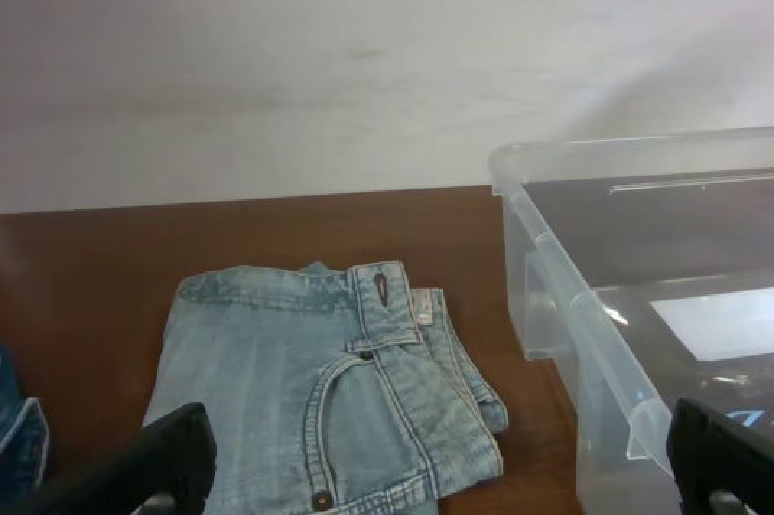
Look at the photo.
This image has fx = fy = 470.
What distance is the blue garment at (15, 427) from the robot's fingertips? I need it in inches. around 11.3 in
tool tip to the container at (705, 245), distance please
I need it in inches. around 15.0 in
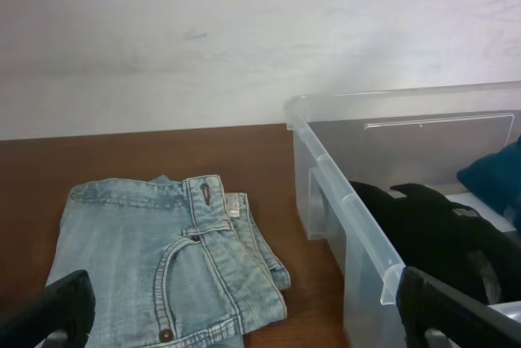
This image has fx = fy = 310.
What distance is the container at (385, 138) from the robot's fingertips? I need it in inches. around 13.2 in
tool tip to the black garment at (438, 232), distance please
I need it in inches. around 8.8 in
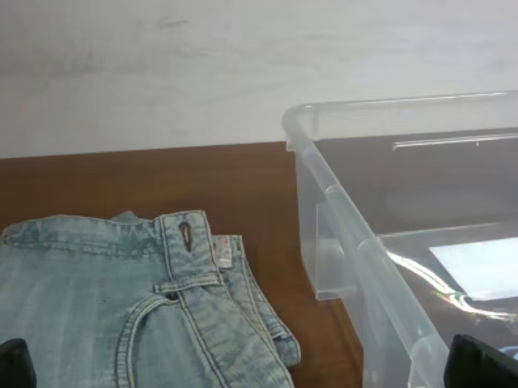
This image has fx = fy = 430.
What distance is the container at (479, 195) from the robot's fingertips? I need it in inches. around 15.0 in
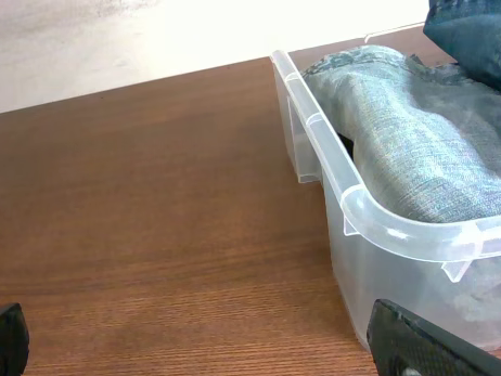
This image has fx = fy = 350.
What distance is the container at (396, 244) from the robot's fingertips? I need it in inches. around 2.9 in
